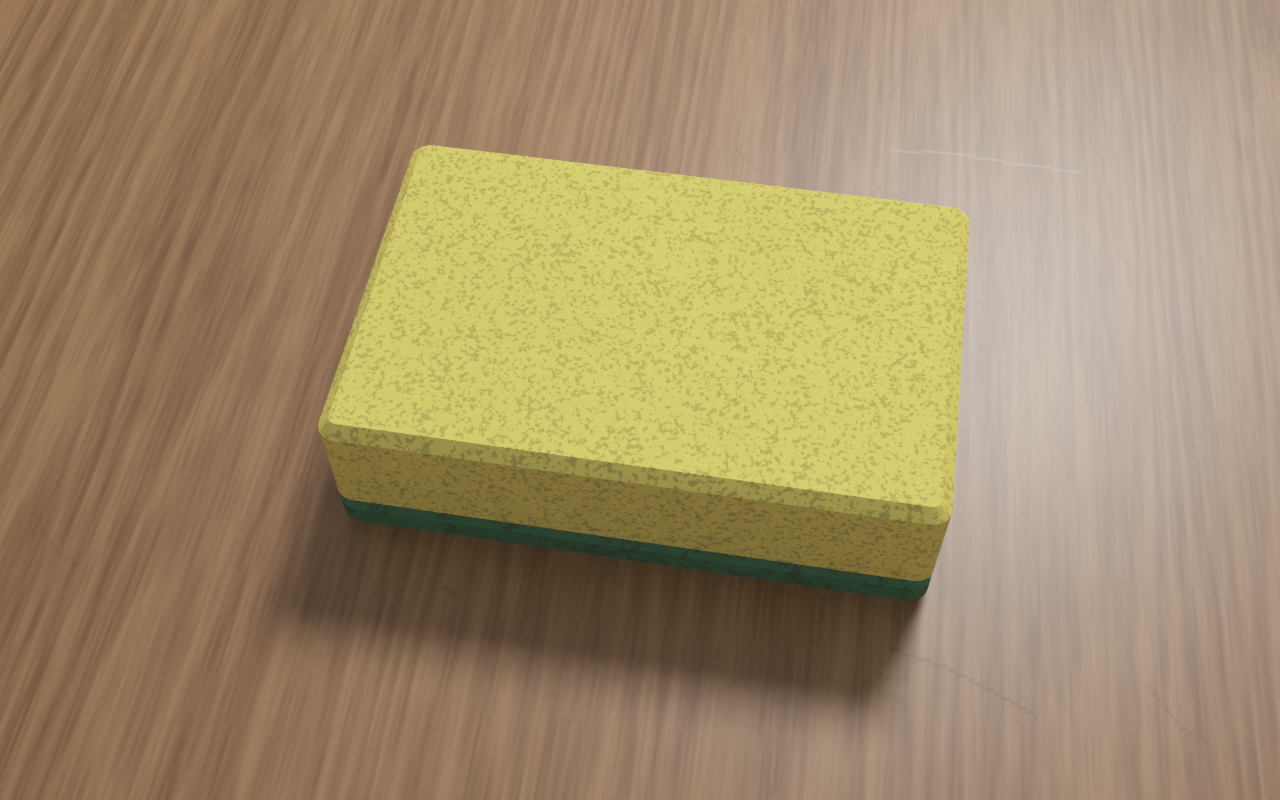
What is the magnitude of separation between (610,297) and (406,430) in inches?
1.66

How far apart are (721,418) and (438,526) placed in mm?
55

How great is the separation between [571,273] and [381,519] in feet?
0.177

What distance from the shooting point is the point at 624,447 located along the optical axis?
0.238 metres

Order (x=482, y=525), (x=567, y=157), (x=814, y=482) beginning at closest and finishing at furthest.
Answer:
(x=814, y=482)
(x=482, y=525)
(x=567, y=157)

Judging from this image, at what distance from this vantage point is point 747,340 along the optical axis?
0.250 metres

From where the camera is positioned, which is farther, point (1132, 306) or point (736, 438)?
point (1132, 306)

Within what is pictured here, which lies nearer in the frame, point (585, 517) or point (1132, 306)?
point (585, 517)

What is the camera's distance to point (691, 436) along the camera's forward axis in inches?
9.43

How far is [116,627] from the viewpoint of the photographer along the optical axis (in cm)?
25.2

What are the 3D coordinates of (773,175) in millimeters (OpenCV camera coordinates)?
(28, -46, 310)

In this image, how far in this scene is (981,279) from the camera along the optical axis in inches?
11.58

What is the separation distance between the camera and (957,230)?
0.865 ft

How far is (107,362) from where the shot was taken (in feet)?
0.932

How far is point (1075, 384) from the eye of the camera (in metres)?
0.280

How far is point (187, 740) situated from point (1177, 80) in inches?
9.49

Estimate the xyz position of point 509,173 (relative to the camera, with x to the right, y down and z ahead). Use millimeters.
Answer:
(-24, -41, 272)

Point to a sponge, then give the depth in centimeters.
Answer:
[658, 371], 24.7 centimeters
